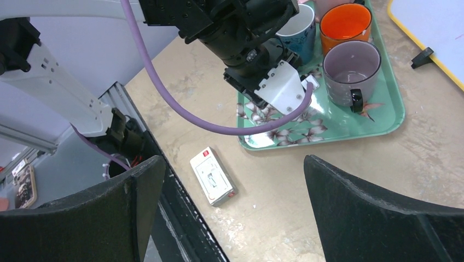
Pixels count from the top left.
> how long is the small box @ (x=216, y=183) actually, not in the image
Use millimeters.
113 mm.
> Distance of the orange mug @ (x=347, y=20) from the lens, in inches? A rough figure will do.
18 in.
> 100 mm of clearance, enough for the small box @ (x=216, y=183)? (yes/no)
Yes.
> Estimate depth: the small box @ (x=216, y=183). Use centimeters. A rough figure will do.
46 cm.
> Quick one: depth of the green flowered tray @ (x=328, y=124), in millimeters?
451 mm.
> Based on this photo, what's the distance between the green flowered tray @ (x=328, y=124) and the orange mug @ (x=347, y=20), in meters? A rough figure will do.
0.21 m.
